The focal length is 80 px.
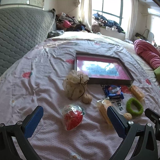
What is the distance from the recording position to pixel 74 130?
16.9 centimetres

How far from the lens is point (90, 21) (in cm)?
191.1

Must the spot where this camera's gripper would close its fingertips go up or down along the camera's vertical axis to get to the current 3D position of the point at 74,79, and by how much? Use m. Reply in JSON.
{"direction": "up", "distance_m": 0.046}

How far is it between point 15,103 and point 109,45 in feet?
3.043

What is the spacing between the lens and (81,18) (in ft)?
6.096

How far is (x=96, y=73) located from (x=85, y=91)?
15.1 cm

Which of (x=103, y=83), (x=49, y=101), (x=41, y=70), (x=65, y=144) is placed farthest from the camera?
(x=41, y=70)

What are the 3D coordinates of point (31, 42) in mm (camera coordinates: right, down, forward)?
(-515, -421, 625)

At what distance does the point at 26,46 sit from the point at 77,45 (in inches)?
19.88

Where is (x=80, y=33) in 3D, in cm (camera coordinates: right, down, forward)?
(1.4, -86.8, 123.4)

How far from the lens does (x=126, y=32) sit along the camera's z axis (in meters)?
2.057

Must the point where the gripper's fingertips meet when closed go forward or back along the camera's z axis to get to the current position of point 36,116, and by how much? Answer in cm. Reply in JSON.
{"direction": "back", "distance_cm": 5.0}

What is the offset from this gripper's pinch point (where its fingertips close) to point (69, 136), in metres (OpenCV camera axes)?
(-0.018, 0.103, 0.026)

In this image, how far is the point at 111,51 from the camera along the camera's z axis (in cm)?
59.1

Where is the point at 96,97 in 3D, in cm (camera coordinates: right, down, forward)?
(6.1, 6.3, 26.2)

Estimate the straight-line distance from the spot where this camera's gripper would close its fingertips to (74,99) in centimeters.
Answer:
11.9

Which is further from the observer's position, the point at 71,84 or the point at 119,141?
the point at 71,84

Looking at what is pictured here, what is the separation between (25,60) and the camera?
15.42 inches

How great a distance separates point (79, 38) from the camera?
2.657ft

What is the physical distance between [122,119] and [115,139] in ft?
0.490

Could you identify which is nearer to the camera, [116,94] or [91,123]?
[91,123]

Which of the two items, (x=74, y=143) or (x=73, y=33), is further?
(x=73, y=33)

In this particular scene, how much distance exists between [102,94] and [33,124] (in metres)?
0.257

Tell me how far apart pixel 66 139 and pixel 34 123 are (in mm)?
128

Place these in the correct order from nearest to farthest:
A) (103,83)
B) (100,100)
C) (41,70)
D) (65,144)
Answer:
(65,144), (100,100), (103,83), (41,70)

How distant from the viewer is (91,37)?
3.433 ft

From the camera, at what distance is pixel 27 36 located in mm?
544
